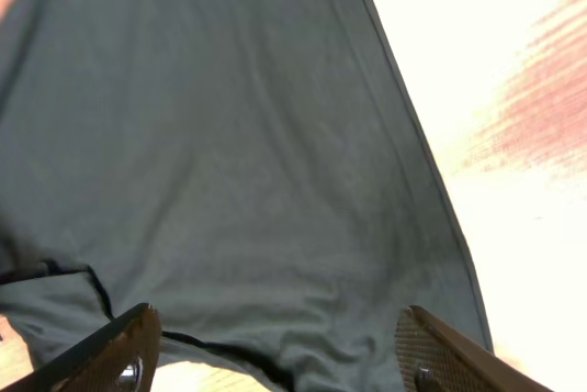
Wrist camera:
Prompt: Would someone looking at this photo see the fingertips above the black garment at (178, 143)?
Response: no

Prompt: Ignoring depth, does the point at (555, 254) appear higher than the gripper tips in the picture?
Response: yes

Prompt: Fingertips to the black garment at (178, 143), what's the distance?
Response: 23.7 centimetres

